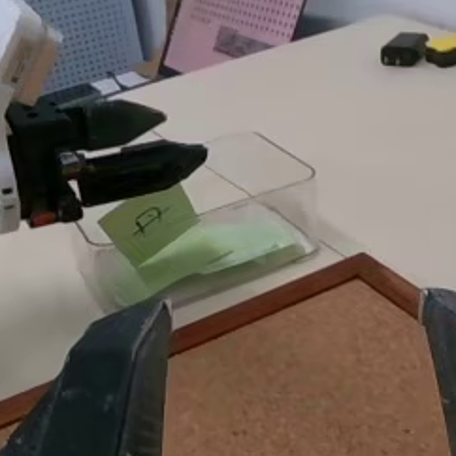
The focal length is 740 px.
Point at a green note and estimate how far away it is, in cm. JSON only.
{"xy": [146, 223], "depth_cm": 43.0}
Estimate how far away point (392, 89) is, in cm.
72.5
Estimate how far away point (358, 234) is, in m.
0.49
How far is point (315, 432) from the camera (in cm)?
32.5
